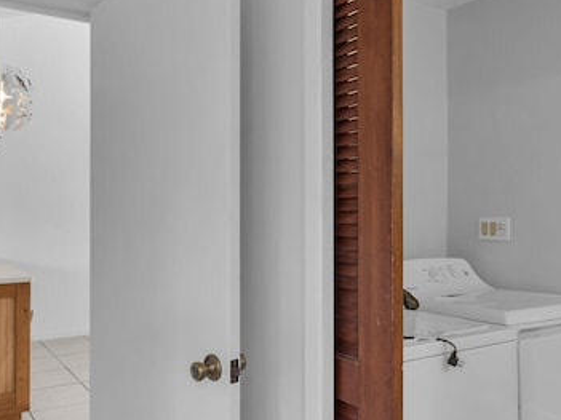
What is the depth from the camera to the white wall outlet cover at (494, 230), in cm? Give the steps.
Edge pixels: (478, 229), (511, 229)
Real size across the view ≈ 16.2 cm
Size in pixels = 511 - 478 = 33 px
Focal length ≈ 520 px
Depth = focal length * real size / size in pixels = 520 * 16.2 / 33 = 255.3 cm
